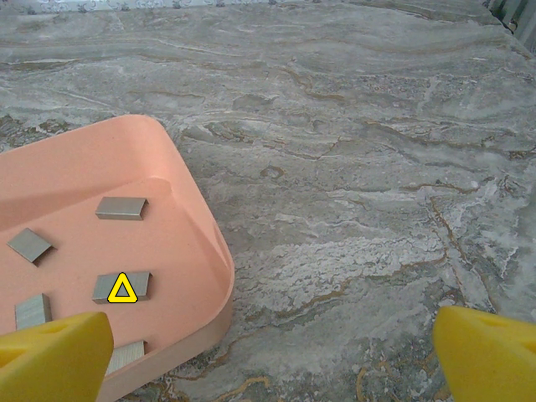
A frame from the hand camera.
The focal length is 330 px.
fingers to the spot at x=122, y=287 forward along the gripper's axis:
5.5 cm
